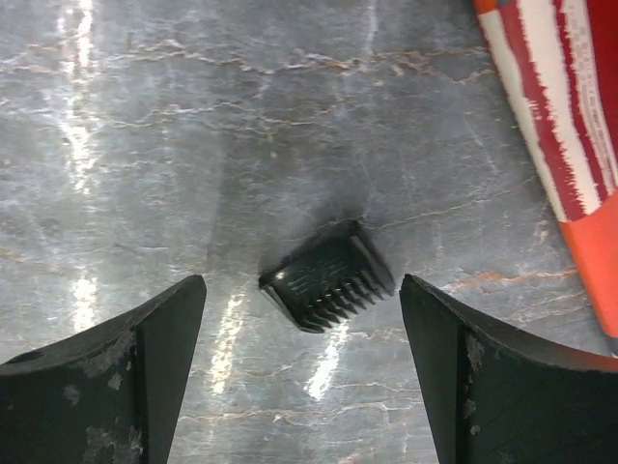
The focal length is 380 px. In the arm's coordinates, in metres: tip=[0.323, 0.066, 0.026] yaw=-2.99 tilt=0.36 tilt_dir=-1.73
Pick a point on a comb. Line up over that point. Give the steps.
Comb: at (321, 285)
Going straight down, the gripper lands at: (300, 273)
Offset right in the image ≈ 0.008 m
Offset up in the image ≈ -0.006 m
Image right, in the arm's axes = (cos(yaw), sin(yaw)) = (cos(-2.99), sin(-2.99)) = (-0.989, -0.151)
Image up, in the arm's axes = (-sin(yaw), cos(yaw)) = (0.151, -0.989)
Move = offset right * image right + offset up * image up = 0.008 * (-0.989, -0.151) + (-0.006) * (0.151, -0.989) = (-0.009, 0.005) m
Goal = tip + move = (0.323, 0.066) + (-0.009, 0.005) = (0.314, 0.071) m
Distance to move = sqrt((-0.009)^2 + 0.005^2) = 0.010 m
Lined up to begin with (within 0.02 m)? 0.010 < 0.02, so yes
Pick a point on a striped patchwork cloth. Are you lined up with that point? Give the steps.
Striped patchwork cloth: at (552, 47)
Going straight down, the gripper lands at: (300, 273)
Offset right in the image ≈ 0.078 m
Offset up in the image ≈ 0.084 m
Image right, in the arm's axes = (cos(yaw), sin(yaw)) = (cos(-2.99), sin(-2.99)) = (-0.989, -0.151)
Image up, in the arm's axes = (-sin(yaw), cos(yaw)) = (0.151, -0.989)
Move = offset right * image right + offset up * image up = 0.078 * (-0.989, -0.151) + 0.084 * (0.151, -0.989) = (-0.064, -0.095) m
Goal = tip + move = (0.323, 0.066) + (-0.064, -0.095) = (0.259, -0.029) m
Distance to move = sqrt((-0.064)^2 + (-0.095)^2) = 0.115 m
Lined up (within 0.02 m)? 0.115 >= 0.02, so no
